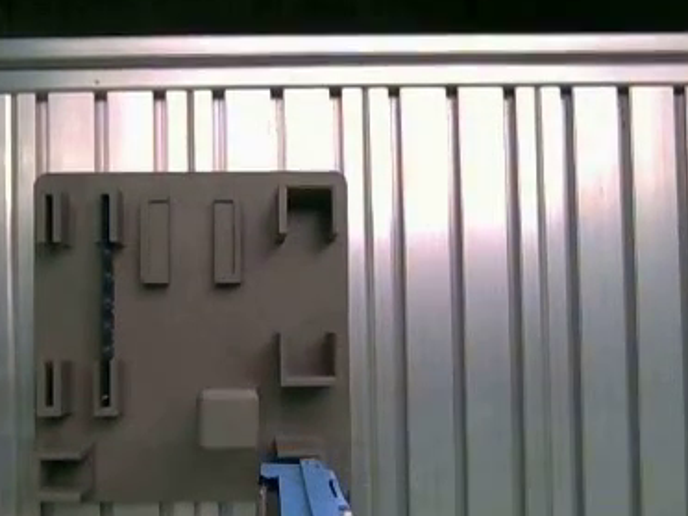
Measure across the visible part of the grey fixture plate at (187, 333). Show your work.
Physical span ≈ 21.5 cm
Opposite edges: (188, 172), (194, 499)
Span in pixels = √((194 − 188)² + (499 − 172)²) = 327 px
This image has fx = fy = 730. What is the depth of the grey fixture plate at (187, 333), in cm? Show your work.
Depth = focal length × physical span ÷ span in pixels = 730 × 21.5 ÷ 327 = 48.0 cm
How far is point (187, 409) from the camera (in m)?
0.479
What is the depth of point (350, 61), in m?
0.496
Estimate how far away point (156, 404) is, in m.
0.478
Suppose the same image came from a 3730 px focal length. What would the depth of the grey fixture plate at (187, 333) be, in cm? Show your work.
Depth = focal length × physical span ÷ span in pixels = 3730 × 21.5 ÷ 327 = 245.2 cm
